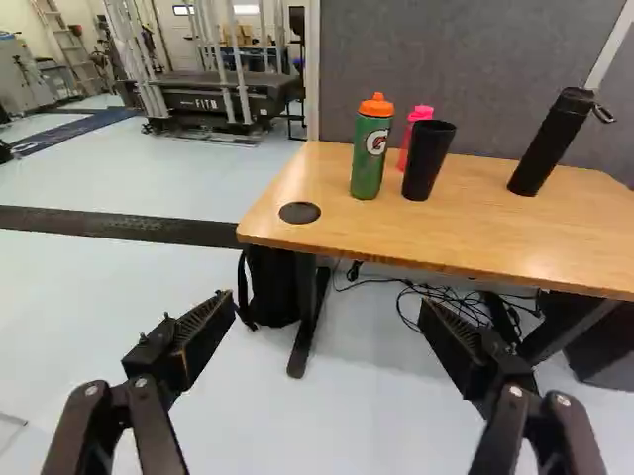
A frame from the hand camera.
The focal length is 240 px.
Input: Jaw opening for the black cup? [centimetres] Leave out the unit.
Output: 7.5
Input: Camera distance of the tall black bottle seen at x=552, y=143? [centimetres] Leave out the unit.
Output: 54.1
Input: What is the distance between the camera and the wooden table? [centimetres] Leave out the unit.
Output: 52.1
